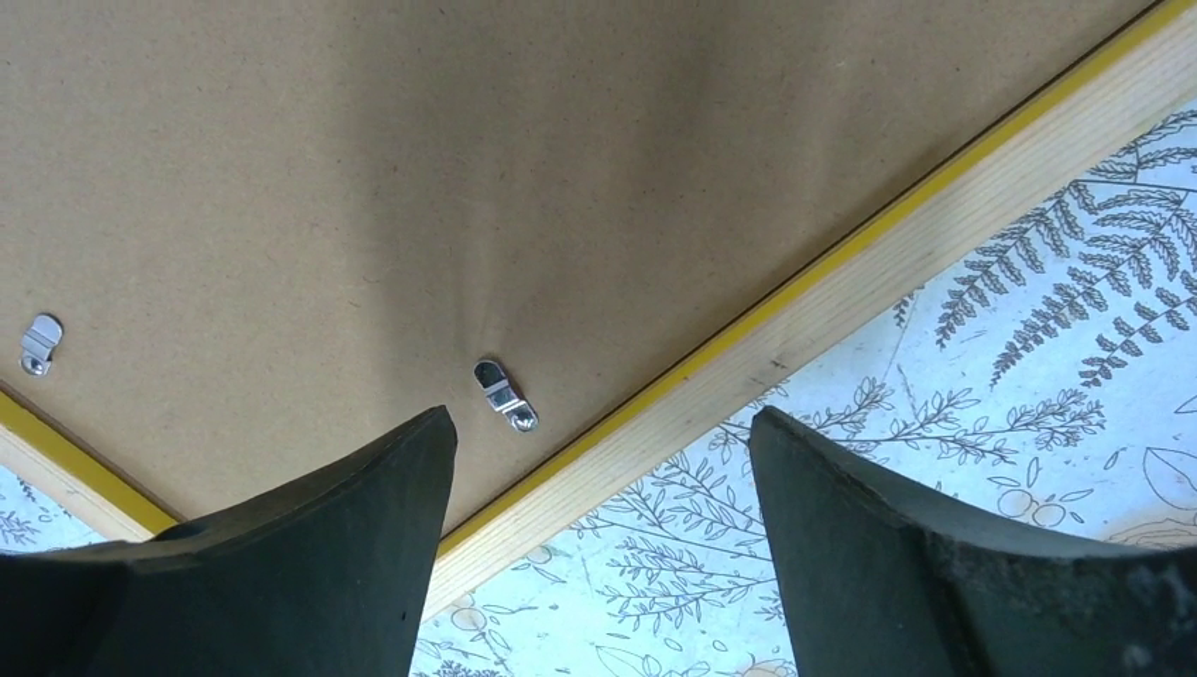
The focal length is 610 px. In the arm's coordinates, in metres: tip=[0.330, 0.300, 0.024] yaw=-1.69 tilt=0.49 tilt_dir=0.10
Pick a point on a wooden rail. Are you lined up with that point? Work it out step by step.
Wooden rail: at (875, 275)
Spot straight below the gripper: (610, 384)
Error right in the image ≈ 0.063 m
Error up in the image ≈ 0.035 m
Image right, in the arm's axes = (cos(yaw), sin(yaw)) = (cos(-1.69), sin(-1.69)) = (-0.119, -0.993)
Image up, in the arm's axes = (-sin(yaw), cos(yaw)) = (0.993, -0.119)
Move = error right · image right + error up · image up = 0.063 · (-0.119, -0.993) + 0.035 · (0.993, -0.119) = (0.027, -0.067) m
Goal = tip + move = (0.330, 0.300) + (0.027, -0.067) = (0.357, 0.233) m
Length of the move = √(0.027² + (-0.067)²) = 0.072 m
Lined up (within 0.02 m)? 0.072 ≥ 0.02, so no
